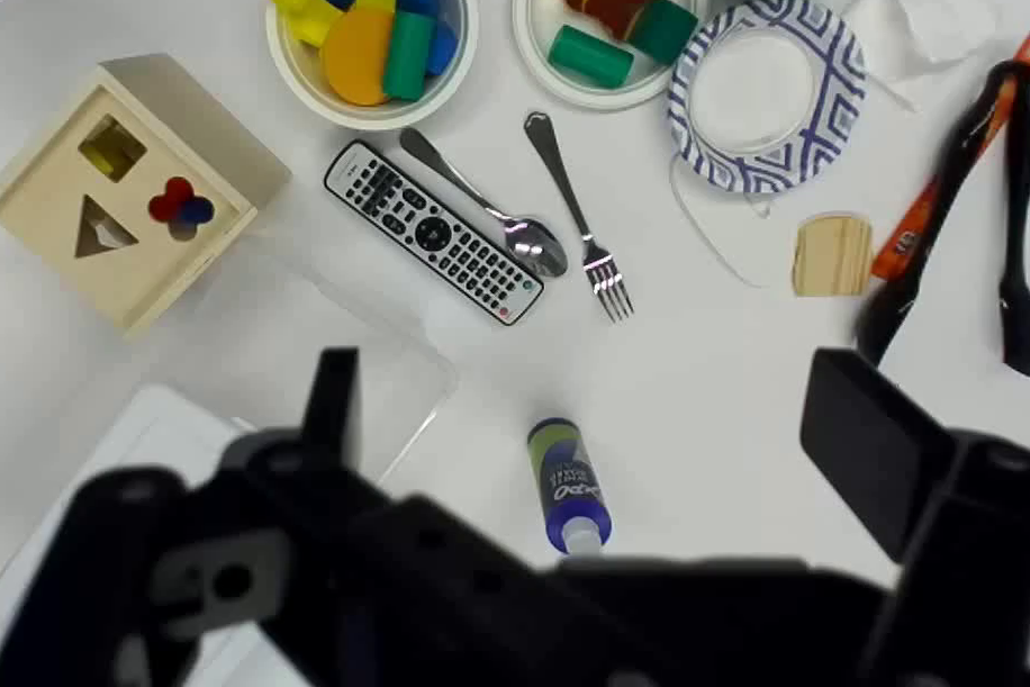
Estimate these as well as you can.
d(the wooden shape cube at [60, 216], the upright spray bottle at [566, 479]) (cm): 42.2
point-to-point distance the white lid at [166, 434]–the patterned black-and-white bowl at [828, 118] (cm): 57.9
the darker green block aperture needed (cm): 4.2
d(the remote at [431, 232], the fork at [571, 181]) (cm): 12.8
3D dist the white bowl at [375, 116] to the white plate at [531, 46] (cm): 13.7
